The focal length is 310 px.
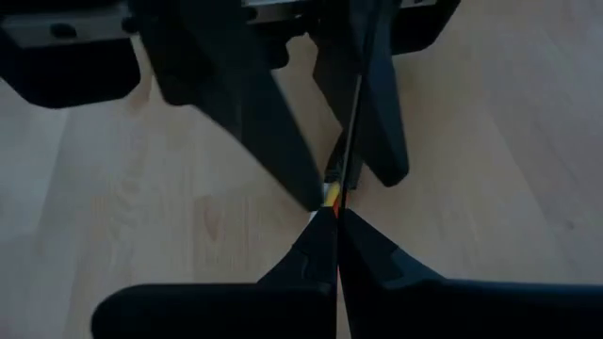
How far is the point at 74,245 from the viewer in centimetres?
20.3

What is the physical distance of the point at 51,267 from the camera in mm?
202

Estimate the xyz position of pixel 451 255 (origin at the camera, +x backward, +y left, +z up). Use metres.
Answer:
(-0.136, -0.066, -0.038)

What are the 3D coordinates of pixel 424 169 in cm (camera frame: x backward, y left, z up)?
(-15.4, -6.1, 0.1)

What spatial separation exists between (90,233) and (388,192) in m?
0.194

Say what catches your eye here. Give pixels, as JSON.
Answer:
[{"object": "ziptie", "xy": [350, 122]}]

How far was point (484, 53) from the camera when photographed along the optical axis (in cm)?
16.8

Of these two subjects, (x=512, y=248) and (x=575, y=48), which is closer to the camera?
(x=512, y=248)

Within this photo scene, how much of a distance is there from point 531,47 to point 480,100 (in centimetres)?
4.0

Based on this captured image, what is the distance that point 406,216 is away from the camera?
14.8 cm

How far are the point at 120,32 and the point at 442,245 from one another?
157 mm

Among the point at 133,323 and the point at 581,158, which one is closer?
the point at 133,323

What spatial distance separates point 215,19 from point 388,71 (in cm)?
6.6

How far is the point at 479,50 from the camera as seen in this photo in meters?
0.169

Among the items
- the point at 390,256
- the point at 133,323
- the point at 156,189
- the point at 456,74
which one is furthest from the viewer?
the point at 156,189

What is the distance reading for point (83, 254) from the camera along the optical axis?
198 mm

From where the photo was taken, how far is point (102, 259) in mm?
192

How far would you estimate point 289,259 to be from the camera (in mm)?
69
